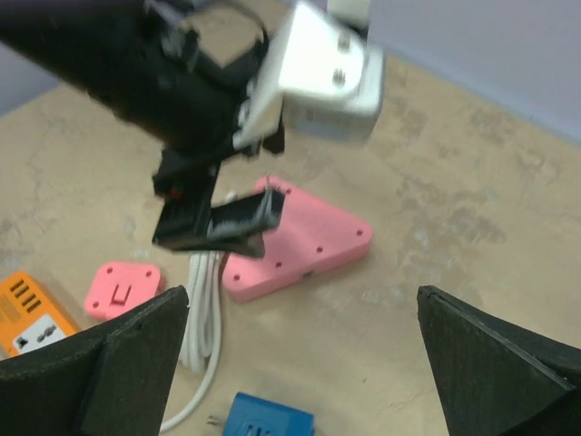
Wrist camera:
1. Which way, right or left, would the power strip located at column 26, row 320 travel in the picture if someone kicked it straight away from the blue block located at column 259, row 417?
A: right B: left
B: left
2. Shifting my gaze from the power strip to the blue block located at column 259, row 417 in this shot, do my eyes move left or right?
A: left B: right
B: right
